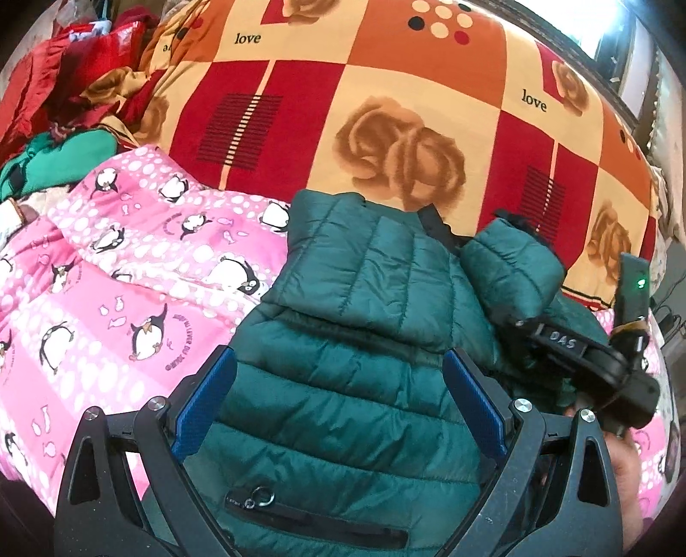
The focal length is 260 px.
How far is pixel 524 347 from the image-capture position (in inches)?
7.49

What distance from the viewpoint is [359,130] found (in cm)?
34.6

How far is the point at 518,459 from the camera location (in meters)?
0.04

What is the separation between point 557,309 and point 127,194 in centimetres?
63.3

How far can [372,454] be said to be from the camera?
0.14 meters

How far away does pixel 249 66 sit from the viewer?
337mm

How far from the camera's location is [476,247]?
0.868ft

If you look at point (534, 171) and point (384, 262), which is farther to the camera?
point (534, 171)

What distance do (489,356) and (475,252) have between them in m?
0.12

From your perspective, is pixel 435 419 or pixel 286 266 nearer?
pixel 435 419

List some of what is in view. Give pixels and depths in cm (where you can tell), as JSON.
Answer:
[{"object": "dark green quilted puffer jacket", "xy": [355, 342], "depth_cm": 19.8}, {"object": "pink penguin-print quilt", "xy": [128, 279], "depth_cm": 21.3}, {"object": "window", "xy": [600, 21]}, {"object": "sleeve", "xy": [509, 266], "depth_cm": 22.2}]

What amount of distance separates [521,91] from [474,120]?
132 mm

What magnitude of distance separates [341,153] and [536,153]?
338 millimetres

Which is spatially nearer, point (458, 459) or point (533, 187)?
point (458, 459)

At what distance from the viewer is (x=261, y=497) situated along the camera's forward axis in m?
0.11

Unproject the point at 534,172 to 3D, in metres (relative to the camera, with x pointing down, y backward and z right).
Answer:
(-0.184, -0.332, 0.331)

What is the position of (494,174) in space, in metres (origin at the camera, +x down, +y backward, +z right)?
(-0.168, -0.343, 0.246)

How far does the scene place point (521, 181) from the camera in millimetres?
339
